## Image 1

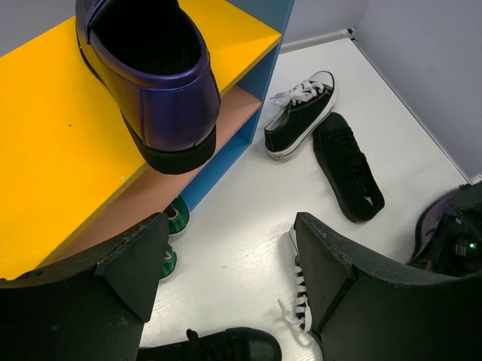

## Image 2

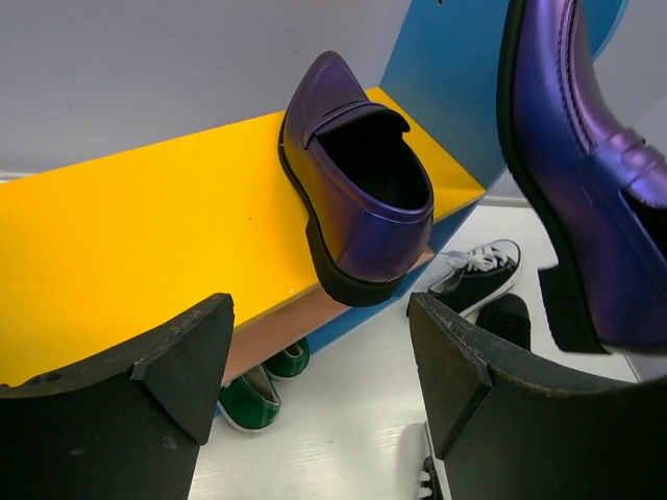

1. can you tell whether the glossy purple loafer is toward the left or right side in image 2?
Right
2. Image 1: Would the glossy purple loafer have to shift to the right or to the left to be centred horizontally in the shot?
Right
